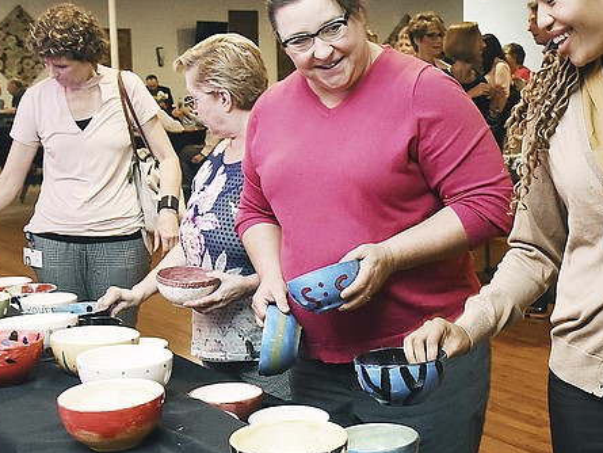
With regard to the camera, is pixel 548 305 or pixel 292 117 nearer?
pixel 292 117

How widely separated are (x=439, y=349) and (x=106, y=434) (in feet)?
1.53

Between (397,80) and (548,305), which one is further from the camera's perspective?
(548,305)

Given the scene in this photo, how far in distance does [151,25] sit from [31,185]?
18.0 feet

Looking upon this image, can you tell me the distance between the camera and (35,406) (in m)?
1.70

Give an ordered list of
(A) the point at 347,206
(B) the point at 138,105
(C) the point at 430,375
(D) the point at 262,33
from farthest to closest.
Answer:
(D) the point at 262,33
(B) the point at 138,105
(A) the point at 347,206
(C) the point at 430,375

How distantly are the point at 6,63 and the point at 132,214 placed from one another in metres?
13.6

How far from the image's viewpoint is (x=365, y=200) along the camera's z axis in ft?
5.97

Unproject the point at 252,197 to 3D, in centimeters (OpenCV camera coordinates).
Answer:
(-9, -6, 207)

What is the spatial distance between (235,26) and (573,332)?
16.8 m

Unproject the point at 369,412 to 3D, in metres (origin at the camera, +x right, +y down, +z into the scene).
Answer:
(0.12, 0.33, 1.86)

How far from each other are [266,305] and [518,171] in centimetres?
54

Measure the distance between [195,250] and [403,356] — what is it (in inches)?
40.5

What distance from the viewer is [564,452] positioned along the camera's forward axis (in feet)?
5.16

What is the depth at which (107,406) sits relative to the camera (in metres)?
1.54

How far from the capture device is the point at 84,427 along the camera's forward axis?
144cm

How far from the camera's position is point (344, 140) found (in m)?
1.83

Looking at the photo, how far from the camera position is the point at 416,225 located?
5.99 feet

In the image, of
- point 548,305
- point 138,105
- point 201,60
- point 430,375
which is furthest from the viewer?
point 548,305

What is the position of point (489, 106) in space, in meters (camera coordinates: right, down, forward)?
(1.08, -0.69, 6.06)

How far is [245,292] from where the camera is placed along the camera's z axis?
2243 mm

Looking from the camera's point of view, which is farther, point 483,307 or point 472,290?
point 472,290

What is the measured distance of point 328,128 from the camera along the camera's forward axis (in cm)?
186
